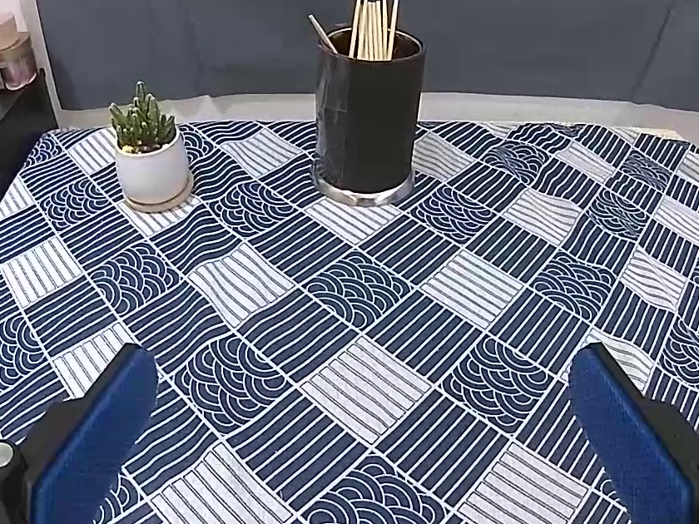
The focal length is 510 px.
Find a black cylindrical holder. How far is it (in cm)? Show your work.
Position in the image: (368, 117)
Endpoints: (316, 113), (416, 121)
Apparent size = sqrt((416 - 316)^2 + (121 - 113)^2) = 100 px
Real size ≈ 10.2 cm
Depth = focal length * real size / apparent size = 510 * 10.2 / 100 = 52.0 cm
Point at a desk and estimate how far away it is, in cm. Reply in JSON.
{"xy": [445, 279], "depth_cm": 47.6}
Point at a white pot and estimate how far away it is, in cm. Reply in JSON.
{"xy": [151, 162], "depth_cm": 48.0}
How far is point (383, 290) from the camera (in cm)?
46.1
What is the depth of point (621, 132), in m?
0.690
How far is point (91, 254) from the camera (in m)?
0.465
